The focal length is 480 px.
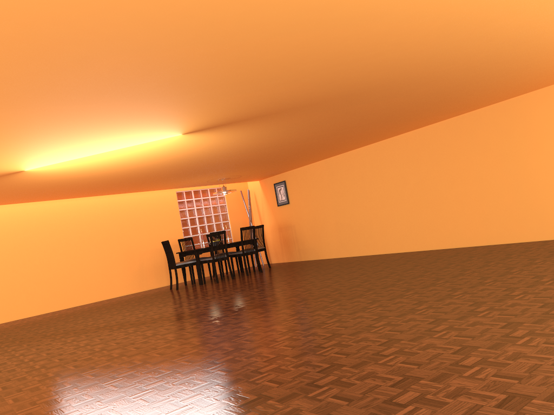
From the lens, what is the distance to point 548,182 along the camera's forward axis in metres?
5.47

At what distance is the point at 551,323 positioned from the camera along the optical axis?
7.47ft

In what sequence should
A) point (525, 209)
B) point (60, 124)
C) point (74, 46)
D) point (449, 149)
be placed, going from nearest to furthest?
point (74, 46) < point (60, 124) < point (525, 209) < point (449, 149)

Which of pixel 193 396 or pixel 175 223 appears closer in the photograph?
pixel 193 396

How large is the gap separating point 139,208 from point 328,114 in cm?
497

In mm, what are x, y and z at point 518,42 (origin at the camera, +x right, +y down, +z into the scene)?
(1780, -1217, 3544)

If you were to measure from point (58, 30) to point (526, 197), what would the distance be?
5.32 m

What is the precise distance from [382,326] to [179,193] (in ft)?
22.7

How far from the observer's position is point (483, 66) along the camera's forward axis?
4027mm

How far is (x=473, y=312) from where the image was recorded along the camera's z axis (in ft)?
9.07

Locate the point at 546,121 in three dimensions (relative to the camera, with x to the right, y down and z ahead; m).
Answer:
(3.04, -0.97, 5.41)

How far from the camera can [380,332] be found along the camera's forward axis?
268cm

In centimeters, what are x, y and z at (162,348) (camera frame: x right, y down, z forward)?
(-78, 97, 329)

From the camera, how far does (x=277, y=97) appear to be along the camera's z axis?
3.87 m

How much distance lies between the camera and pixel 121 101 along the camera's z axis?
328 cm

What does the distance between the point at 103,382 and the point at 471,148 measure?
5.21 metres

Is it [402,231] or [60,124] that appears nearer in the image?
[60,124]

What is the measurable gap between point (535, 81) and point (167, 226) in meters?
6.39

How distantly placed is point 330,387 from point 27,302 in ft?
22.4

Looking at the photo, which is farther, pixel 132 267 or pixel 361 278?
pixel 132 267

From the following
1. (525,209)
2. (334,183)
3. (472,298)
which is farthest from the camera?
(334,183)

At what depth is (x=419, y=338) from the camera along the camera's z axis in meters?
2.41

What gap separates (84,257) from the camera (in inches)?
314
